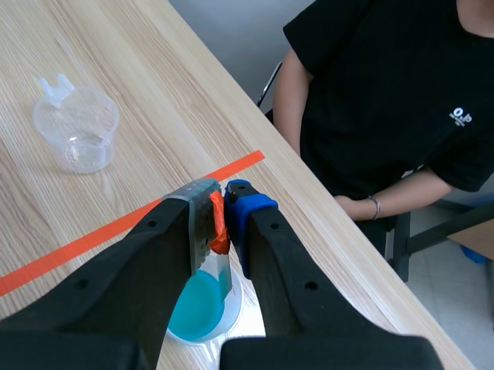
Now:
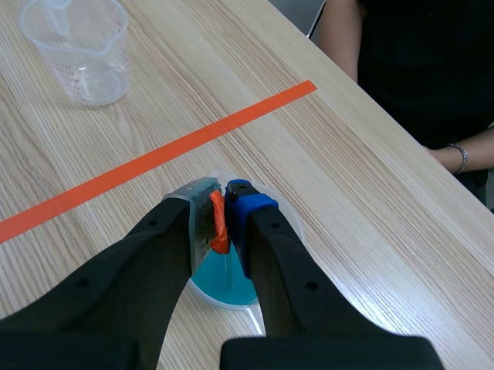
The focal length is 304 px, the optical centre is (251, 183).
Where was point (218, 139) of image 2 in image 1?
hidden
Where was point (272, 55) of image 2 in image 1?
[230, 127]
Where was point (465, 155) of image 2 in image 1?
[378, 205]
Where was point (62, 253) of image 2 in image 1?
hidden
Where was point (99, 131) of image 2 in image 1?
[88, 194]
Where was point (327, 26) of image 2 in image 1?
[279, 92]
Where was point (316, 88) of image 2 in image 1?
[264, 157]
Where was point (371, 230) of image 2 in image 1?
hidden
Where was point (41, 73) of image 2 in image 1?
[36, 140]
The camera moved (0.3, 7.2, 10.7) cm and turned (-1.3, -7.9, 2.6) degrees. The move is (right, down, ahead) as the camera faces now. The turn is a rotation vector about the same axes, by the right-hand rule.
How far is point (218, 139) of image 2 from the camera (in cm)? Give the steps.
Same point in image 1: hidden, so can't triangulate
Estimated depth ~ 35.3 cm
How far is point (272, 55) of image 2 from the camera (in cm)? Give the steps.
Same point in image 1: (230, 127)
Lens distortion: small
With the camera's turn undone = (230, 127) rotated by (1.3, 7.9, -2.6) degrees = (269, 120)
Disparity in y = 120 - 55 = 65 px
Pixels from centre = 120 - 183 = -63 px
Depth = (focal length * move down - pixels from centre * move ahead) / disparity = (304 * 7.2 - (-63) * 10.7) / 65 = (2188.8 - (-674.1)) / 65 = 2862.9 / 65 = 44.0 cm
